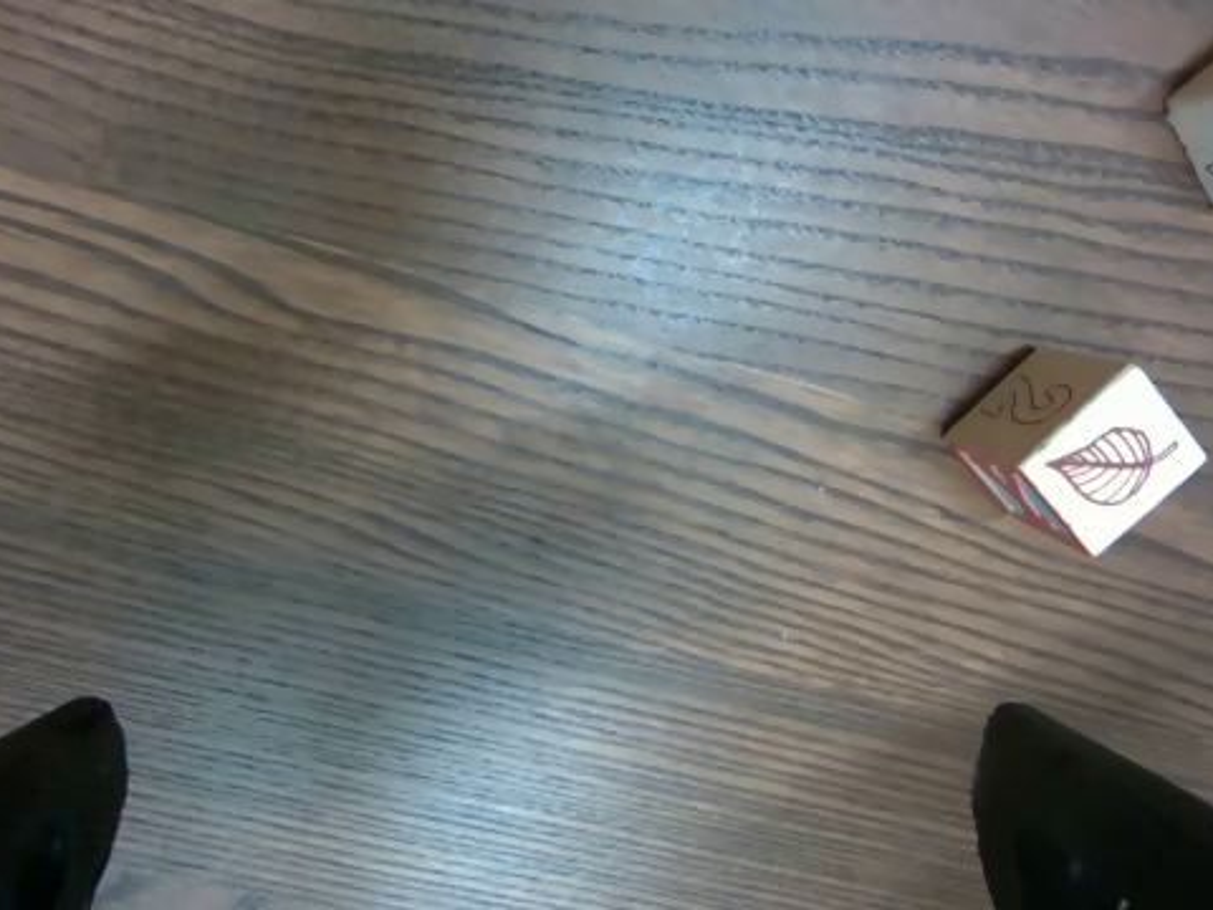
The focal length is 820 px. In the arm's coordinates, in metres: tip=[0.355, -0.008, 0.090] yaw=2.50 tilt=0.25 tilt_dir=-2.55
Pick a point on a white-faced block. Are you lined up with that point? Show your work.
White-faced block: at (1077, 446)
Spot straight below the gripper: (501, 510)
Offset right in the picture ≈ 0.116 m
Offset up in the picture ≈ 0.020 m
Picture right, in the arm's axes = (cos(yaw), sin(yaw)) = (cos(2.50), sin(2.50)) = (-0.801, 0.598)
Picture up, in the arm's axes = (-sin(yaw), cos(yaw)) = (-0.598, -0.801)
Move = offset right * picture right + offset up * picture up = 0.116 * (-0.801, 0.598) + 0.020 * (-0.598, -0.801) = (-0.105, 0.053) m
New position = tip + move = (0.355, -0.008) + (-0.105, 0.053) = (0.250, 0.045) m
Length of the move = sqrt((-0.105)^2 + 0.053^2) = 0.118 m
Lined up (within 0.02 m)? 0.118 >= 0.02, so no
